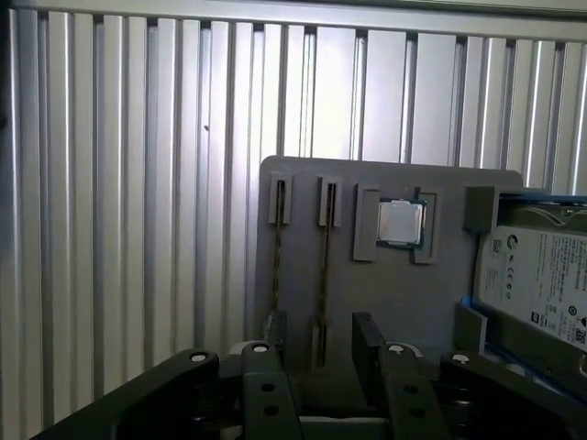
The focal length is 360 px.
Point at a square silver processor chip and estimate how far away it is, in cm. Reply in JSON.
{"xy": [400, 215], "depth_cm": 27.2}
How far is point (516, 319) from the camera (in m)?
0.23
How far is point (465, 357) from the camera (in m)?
0.11
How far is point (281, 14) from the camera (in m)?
0.27
